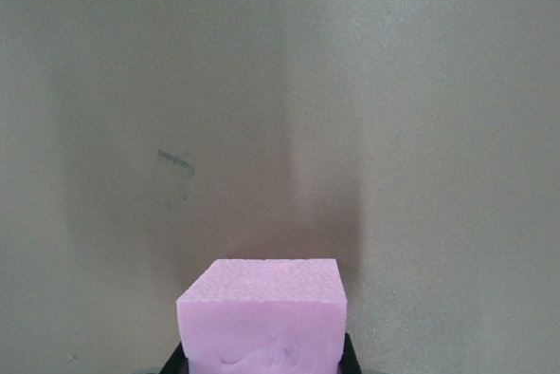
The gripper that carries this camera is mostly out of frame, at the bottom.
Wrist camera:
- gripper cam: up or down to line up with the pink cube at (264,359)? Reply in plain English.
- To point right at the pink cube at (264,359), the image-frame shift for the gripper is up.
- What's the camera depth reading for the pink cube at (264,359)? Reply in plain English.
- Seen from the camera, the pink cube at (264,359) lies at a depth of 128 millimetres.
